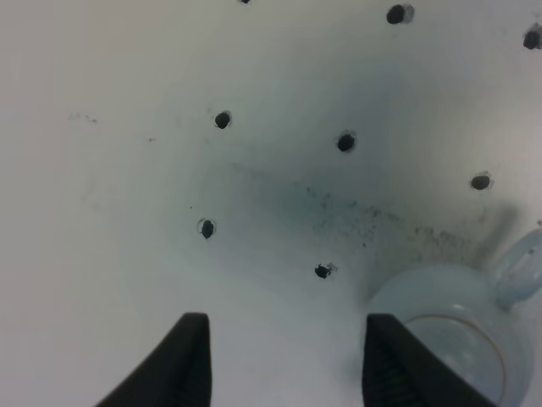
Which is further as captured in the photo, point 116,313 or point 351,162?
point 116,313

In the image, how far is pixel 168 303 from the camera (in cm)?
33.0

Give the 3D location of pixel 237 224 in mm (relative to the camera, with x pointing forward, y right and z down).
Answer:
(305, -20, 14)

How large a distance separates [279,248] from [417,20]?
139mm

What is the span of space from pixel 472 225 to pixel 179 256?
0.566 feet

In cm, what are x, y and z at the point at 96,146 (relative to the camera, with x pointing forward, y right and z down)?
(33.5, -11.3, -3.5)

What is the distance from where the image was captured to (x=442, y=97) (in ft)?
0.827

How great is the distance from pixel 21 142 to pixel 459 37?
0.944 feet

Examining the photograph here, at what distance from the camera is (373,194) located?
0.271 m

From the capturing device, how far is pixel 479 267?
0.254 meters

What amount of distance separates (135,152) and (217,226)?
72 mm

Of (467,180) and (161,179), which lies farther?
(161,179)

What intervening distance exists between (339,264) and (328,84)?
9.7cm

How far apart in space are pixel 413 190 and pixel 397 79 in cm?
5.6

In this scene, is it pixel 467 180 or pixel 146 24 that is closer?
pixel 467 180

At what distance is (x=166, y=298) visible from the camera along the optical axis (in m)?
0.331

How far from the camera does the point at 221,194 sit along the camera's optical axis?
1.007ft

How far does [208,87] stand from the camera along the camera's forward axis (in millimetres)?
299

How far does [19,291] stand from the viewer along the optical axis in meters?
0.380

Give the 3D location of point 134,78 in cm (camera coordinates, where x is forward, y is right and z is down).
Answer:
(31.7, -8.4, -7.5)

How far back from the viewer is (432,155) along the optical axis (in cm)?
25.7
